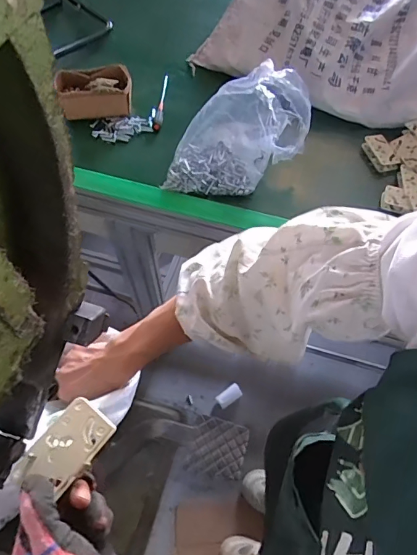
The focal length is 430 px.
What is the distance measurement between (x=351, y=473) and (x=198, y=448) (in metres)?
0.919

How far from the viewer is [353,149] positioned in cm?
83.8

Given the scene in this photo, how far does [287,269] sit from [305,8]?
2.340 feet

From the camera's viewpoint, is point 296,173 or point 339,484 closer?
point 339,484

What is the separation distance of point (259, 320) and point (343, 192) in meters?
0.544

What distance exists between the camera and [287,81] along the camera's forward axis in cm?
68.1

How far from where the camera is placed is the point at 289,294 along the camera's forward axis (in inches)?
14.25

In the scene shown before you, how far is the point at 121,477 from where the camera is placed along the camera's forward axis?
1.152 m

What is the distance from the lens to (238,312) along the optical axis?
0.408m

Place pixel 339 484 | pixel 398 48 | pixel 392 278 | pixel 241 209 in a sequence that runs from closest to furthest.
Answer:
pixel 392 278
pixel 339 484
pixel 241 209
pixel 398 48

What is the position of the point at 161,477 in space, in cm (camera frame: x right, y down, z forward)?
(-12.5, 53.7, 121.4)

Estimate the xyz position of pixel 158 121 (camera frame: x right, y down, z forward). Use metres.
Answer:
(-0.101, -0.321, 0.859)

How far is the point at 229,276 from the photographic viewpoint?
40.2 cm

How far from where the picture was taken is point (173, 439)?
118.3cm

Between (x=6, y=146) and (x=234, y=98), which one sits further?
(x=234, y=98)

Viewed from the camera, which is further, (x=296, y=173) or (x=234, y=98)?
(x=296, y=173)

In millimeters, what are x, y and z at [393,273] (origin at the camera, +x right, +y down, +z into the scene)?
(116, -3, 269)

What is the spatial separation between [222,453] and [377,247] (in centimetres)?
102.7

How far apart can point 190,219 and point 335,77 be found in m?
0.419

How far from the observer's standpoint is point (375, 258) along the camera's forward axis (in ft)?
0.976

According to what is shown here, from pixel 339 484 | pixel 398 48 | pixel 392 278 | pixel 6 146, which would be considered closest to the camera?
pixel 6 146

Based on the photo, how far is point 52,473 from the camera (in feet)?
1.176

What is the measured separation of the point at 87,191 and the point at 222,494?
3.058ft
